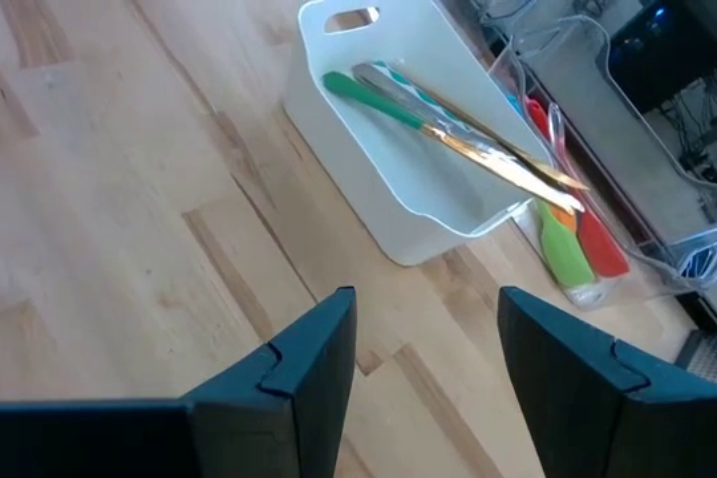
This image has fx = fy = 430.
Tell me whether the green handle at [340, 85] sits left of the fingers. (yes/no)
Yes.
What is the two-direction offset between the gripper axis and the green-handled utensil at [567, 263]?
Right 15.1 cm, down 11.3 cm.
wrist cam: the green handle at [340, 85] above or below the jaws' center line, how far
Up 4.6 cm.
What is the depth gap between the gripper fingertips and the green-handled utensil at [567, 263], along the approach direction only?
About 27.9 cm.
